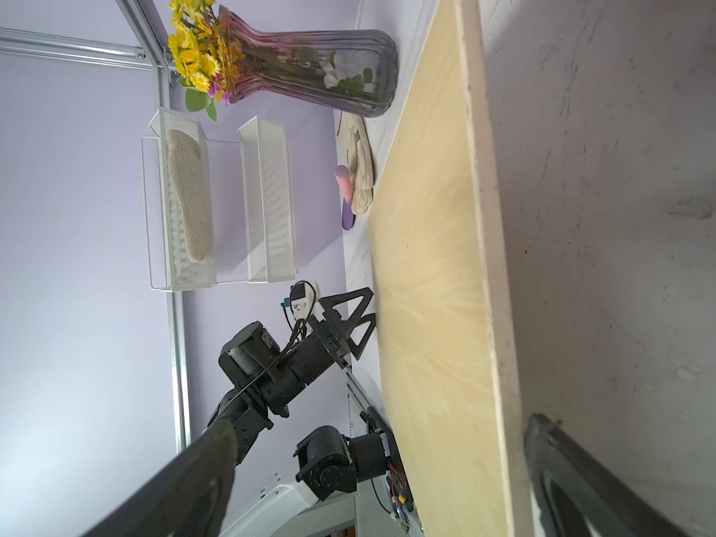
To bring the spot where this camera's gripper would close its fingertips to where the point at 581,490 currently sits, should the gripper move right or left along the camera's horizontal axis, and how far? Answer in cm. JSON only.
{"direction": "right", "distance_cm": 4.5}

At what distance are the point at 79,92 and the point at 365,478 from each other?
36.38 inches

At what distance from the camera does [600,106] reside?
0.525 ft

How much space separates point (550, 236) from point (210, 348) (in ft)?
2.458

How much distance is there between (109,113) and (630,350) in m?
0.942

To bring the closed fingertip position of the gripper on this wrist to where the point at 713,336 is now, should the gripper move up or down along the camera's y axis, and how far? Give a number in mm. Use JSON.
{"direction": "up", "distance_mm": 21}

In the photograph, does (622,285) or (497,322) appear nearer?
(497,322)

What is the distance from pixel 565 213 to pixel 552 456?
15.7 cm

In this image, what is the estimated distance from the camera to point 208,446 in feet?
0.283

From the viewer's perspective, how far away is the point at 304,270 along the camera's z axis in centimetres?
80.6

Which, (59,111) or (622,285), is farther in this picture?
(59,111)

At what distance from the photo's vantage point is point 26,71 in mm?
649

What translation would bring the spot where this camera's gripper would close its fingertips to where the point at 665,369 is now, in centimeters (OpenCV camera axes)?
(14.6, -0.2, 4.5)

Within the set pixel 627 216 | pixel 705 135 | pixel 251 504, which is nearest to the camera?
pixel 705 135

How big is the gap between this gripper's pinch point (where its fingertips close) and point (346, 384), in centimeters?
80.0

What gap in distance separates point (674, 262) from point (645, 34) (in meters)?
0.105

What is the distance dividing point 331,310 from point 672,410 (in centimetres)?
35.8

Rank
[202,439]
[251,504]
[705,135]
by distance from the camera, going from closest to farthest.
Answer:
1. [202,439]
2. [705,135]
3. [251,504]

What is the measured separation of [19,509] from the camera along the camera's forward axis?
2.105 feet

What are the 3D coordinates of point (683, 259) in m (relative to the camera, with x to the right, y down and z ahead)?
(0.151, -0.004, 0.131)

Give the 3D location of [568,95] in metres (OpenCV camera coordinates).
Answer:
(0.131, -0.100, 0.177)

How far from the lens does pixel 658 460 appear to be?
0.147 metres

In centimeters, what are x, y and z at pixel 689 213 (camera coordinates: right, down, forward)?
(15.1, -2.3, 12.8)

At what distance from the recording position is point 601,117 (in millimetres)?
160

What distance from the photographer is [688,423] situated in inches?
5.30

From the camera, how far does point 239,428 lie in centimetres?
42.7

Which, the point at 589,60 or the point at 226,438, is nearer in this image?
the point at 226,438
